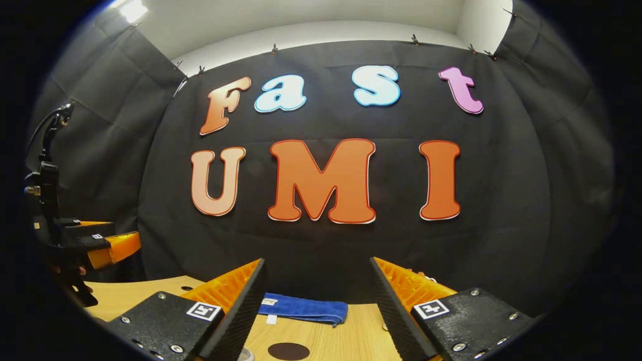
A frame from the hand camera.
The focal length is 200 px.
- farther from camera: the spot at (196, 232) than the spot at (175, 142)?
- Nope.
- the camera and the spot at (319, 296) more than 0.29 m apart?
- Yep.
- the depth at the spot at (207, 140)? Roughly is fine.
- 0.73 m.
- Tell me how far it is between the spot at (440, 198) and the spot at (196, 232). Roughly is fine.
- 0.87 m.
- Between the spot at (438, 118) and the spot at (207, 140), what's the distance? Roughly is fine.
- 0.91 m.
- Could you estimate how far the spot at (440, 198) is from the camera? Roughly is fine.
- 0.54 m.
